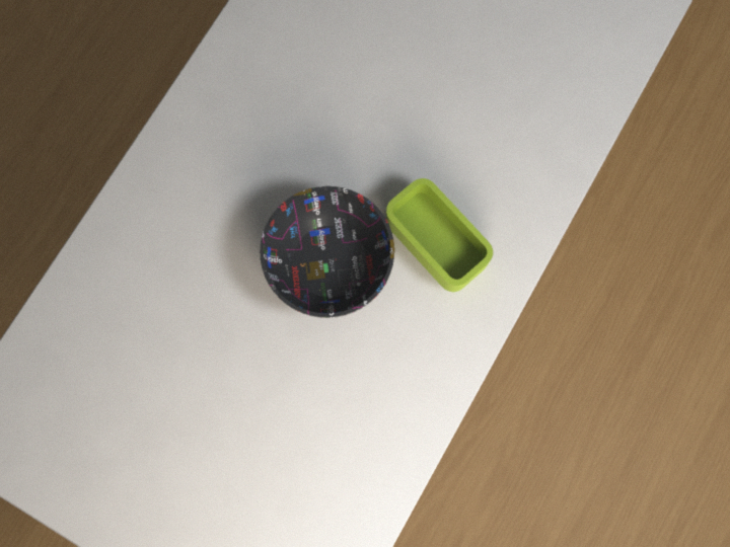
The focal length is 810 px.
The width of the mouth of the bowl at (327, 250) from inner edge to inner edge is 6.1 inches.
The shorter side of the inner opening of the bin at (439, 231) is 2.3 inches.
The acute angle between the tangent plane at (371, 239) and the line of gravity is 41 degrees.
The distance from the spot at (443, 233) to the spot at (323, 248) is 6.1 inches.
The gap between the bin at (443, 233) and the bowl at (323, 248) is 0.3 inches.
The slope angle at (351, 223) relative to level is 45 degrees.
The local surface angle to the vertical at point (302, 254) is 90 degrees.
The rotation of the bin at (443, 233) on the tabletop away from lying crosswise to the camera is 49 degrees.
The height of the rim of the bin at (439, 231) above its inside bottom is 1.5 inches.
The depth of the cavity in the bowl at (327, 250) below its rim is 2.3 inches.
